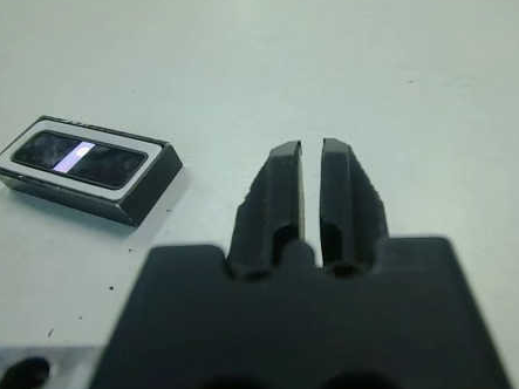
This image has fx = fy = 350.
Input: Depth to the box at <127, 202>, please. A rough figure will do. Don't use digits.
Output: One hundred eighty-eight millimetres.
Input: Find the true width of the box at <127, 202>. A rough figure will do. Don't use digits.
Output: Fifty-two millimetres.
